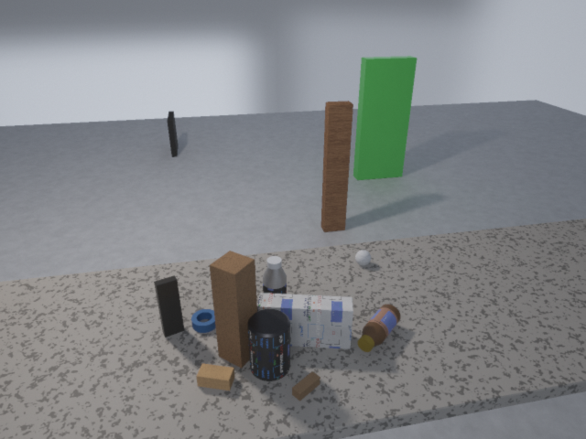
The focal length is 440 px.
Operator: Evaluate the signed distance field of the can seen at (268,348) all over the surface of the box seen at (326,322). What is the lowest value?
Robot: approximately 0.020 m
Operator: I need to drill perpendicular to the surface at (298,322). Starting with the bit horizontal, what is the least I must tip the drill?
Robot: approximately 0°
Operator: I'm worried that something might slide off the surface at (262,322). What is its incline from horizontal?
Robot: approximately 0°
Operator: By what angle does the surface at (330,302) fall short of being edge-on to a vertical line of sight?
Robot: approximately 90°
